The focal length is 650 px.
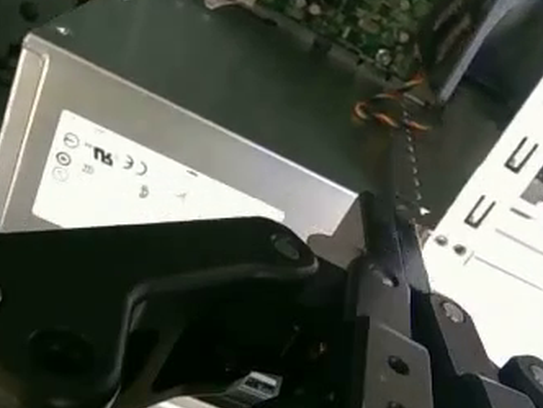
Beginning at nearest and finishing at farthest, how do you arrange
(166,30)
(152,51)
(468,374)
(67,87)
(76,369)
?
(76,369)
(468,374)
(67,87)
(152,51)
(166,30)

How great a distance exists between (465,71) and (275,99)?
0.08m

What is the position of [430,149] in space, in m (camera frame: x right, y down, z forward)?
(0.067, -0.023, 0.267)

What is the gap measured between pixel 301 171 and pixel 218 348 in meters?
0.12

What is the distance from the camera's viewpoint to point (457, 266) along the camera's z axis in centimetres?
20.8

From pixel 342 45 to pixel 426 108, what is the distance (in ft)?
0.24

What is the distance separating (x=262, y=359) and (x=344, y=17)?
257mm

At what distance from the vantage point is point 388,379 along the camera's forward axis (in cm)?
8.3

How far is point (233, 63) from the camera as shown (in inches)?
10.57

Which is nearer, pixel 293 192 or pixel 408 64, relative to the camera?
pixel 293 192

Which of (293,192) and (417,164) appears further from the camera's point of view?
(417,164)

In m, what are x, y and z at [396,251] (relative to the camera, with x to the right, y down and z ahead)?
(0.025, 0.009, 0.126)

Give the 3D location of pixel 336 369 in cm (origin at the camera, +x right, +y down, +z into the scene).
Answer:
(0.9, 2.3, 9.0)

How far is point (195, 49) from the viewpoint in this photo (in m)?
0.26

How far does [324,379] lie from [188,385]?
0.02 metres

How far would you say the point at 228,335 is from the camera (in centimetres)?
10.3

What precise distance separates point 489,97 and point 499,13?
0.091 ft

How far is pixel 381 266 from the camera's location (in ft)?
0.38

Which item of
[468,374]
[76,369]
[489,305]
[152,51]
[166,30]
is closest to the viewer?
[76,369]

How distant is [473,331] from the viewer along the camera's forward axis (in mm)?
114

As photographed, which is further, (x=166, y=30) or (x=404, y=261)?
(x=166, y=30)

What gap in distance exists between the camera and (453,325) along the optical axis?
0.369ft

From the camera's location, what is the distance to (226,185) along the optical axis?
22.3 cm
